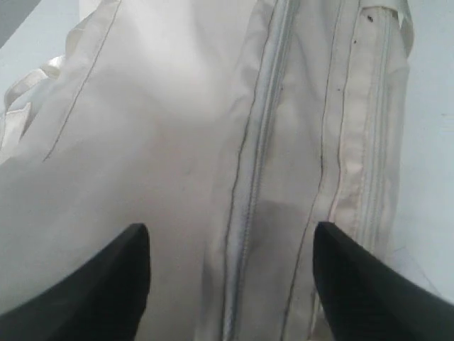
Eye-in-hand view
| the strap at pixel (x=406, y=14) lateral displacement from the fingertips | right by 11 cm |
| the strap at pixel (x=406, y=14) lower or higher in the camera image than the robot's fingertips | higher |
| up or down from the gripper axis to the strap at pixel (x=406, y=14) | up |
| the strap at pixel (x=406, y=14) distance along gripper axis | 14 cm |
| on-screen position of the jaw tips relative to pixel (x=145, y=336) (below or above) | above |
